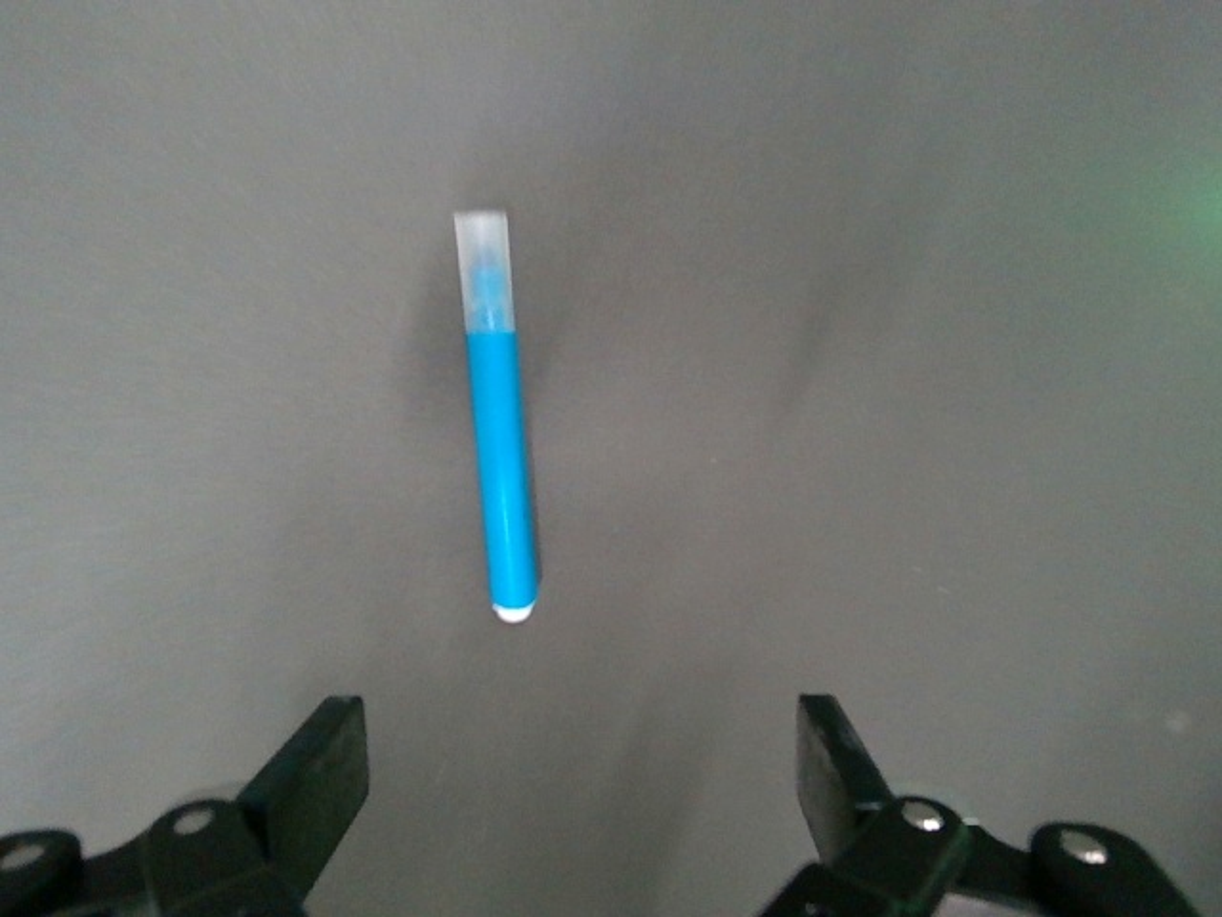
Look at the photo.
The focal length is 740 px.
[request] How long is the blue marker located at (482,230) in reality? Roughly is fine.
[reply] Measured end to end, the blue marker located at (482,230) is approximately 0.14 meters.
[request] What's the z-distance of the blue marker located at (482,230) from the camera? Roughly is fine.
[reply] In this image, the depth of the blue marker located at (482,230) is roughly 0.22 meters.
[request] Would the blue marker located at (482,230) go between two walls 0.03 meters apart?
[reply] Yes
